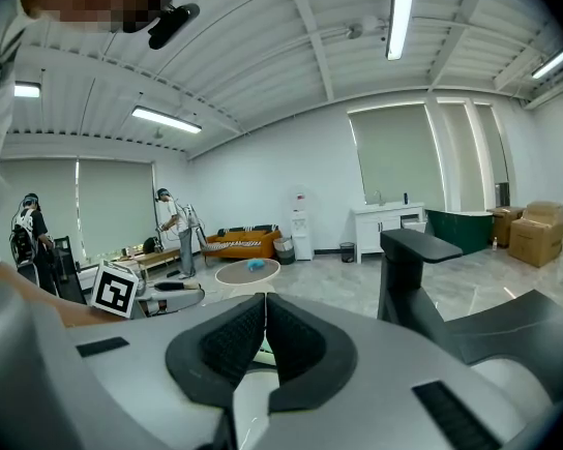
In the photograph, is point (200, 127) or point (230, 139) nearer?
point (200, 127)

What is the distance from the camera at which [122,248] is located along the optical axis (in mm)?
2383

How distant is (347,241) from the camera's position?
108.46 inches

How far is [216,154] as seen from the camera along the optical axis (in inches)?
137.50

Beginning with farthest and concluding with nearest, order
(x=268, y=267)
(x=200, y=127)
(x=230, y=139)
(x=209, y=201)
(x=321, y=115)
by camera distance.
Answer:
(x=209, y=201) → (x=230, y=139) → (x=321, y=115) → (x=200, y=127) → (x=268, y=267)

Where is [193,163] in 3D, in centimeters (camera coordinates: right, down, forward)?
(-249.3, -173.2, 382.2)

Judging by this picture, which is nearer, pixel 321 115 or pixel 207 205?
pixel 321 115

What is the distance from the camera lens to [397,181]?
7.751 ft

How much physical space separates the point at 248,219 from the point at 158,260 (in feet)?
6.738

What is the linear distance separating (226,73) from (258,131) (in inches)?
60.91

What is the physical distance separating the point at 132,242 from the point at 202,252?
5.439ft

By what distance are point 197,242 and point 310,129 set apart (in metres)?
3.930

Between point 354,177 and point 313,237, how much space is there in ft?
4.334

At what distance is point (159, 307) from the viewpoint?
0.208 meters

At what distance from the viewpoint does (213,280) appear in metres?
2.288

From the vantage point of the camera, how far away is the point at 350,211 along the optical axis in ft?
8.737

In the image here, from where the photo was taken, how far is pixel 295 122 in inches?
107.18

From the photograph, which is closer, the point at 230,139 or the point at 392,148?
the point at 392,148

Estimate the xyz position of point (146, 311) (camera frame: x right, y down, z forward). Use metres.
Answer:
(-0.224, 0.153, 0.191)

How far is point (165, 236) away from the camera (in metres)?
3.268

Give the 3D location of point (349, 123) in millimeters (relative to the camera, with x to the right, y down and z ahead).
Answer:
(1253, -1795, 2409)

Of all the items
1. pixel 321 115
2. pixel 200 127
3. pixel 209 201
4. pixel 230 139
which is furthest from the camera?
pixel 209 201

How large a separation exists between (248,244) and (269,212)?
2.730ft
